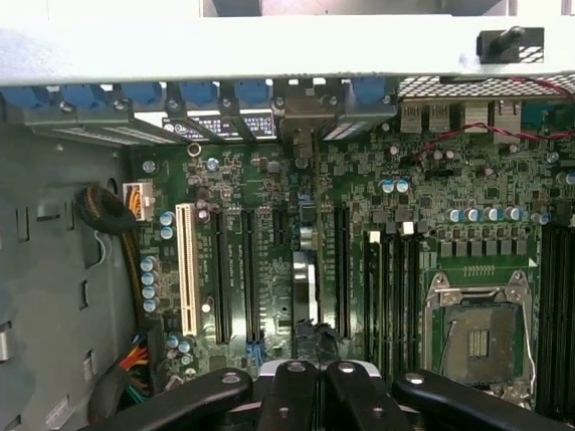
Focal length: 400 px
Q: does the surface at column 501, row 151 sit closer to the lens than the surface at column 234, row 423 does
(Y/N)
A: N
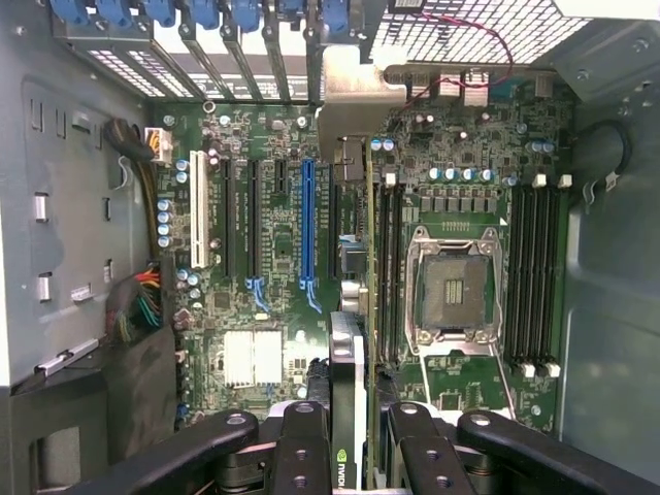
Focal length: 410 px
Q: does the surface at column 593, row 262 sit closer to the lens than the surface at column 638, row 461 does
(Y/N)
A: N
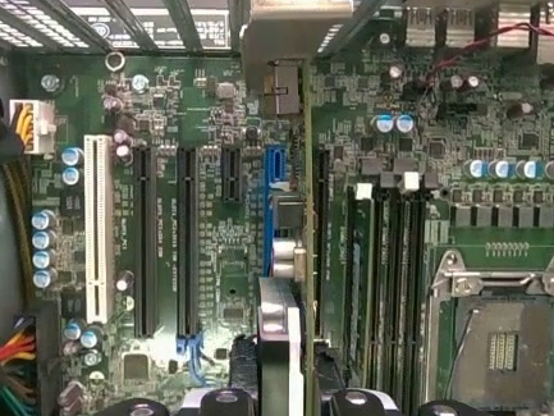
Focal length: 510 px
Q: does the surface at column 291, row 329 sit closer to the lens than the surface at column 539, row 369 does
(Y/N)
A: Y
